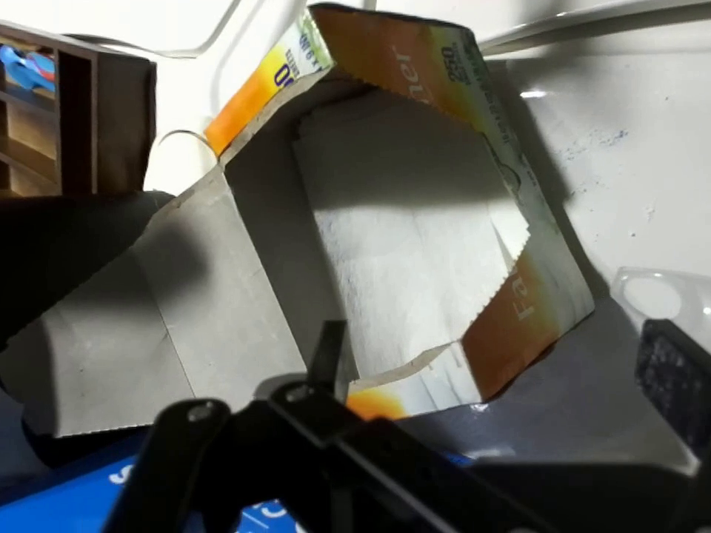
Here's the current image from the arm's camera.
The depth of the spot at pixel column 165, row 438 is 0.102 m.
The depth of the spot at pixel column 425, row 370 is 0.231 m.
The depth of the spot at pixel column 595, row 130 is 0.294 m.
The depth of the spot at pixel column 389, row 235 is 0.328 m.
